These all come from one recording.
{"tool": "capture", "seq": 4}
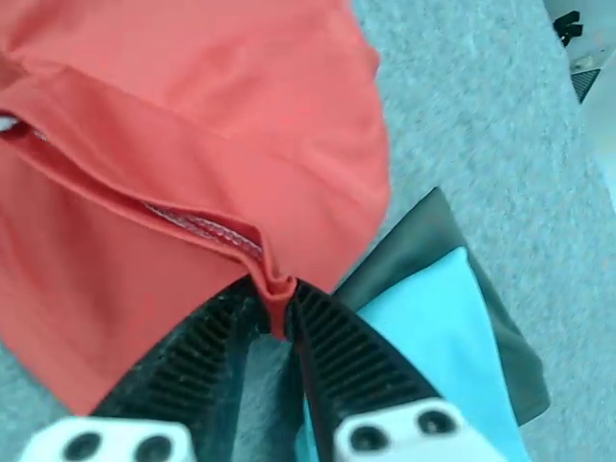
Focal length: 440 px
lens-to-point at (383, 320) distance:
22.3 cm
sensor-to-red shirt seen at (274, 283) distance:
13.0 cm
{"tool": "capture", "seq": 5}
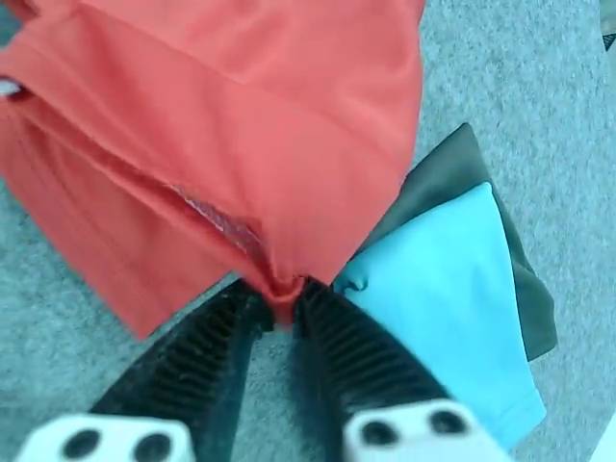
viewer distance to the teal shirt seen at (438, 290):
23.4 cm
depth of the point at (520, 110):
32.6 cm
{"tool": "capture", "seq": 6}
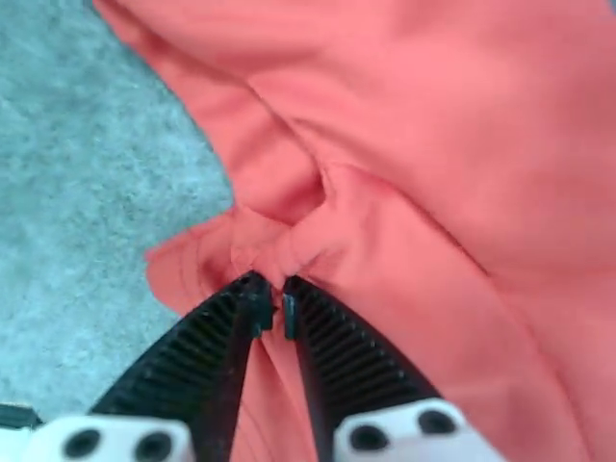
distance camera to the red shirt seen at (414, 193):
12.5 cm
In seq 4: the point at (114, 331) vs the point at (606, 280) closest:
the point at (114, 331)
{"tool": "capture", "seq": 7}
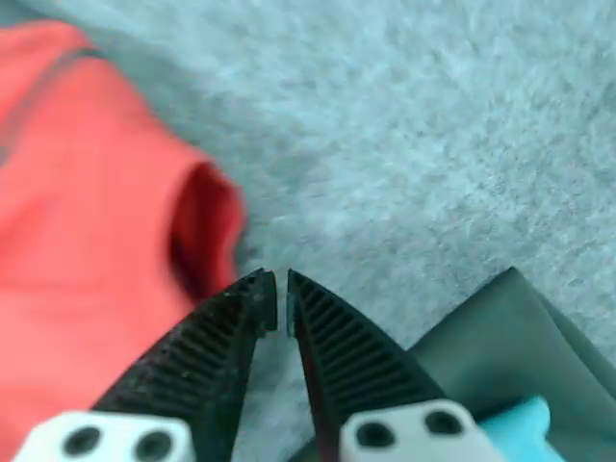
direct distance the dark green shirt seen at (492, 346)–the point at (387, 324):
3.6 cm
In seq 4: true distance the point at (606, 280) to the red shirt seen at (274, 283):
42.8 cm
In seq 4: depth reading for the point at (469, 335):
25.2 cm
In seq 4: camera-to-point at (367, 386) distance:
8.8 cm
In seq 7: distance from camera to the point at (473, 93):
13.8 cm
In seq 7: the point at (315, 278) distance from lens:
15.4 cm
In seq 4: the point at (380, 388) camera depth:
8.8 cm
